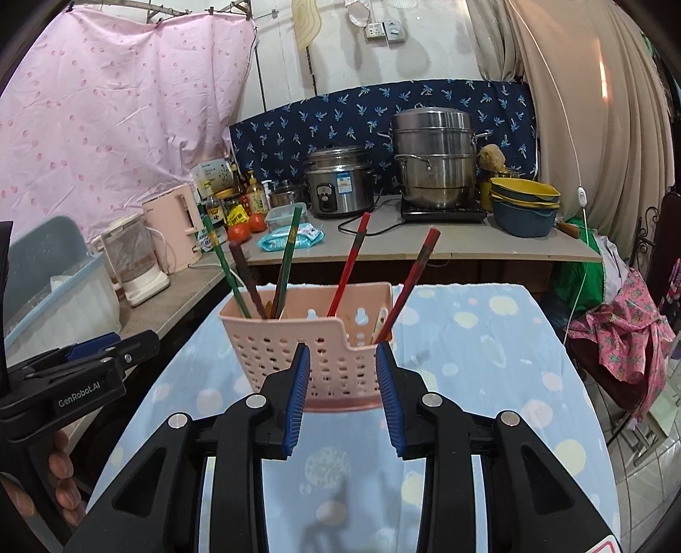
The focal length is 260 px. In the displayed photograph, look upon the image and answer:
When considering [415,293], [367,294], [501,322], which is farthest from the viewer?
[415,293]

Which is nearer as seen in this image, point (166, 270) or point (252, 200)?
point (166, 270)

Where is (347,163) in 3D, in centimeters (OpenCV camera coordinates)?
(2.0, -43.4, 86.7)

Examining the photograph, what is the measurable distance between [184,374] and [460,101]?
1.289 m

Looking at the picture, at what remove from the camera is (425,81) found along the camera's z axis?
818 mm

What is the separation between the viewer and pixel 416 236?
0.717 meters

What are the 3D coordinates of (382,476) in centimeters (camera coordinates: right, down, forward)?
(4.3, 20.2, 22.4)

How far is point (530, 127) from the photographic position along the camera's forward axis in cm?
72.7

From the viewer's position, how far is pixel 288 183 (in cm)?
113.8

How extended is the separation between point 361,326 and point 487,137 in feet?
3.411

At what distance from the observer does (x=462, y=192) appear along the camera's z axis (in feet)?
2.453

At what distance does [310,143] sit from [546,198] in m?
0.995

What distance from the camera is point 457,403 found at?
0.950 feet

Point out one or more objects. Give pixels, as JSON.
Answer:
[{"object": "pink perforated utensil holder", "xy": [315, 353]}]

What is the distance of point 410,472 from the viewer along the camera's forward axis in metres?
0.222

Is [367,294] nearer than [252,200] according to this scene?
Yes

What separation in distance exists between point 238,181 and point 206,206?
0.221 m

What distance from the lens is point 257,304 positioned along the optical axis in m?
0.233
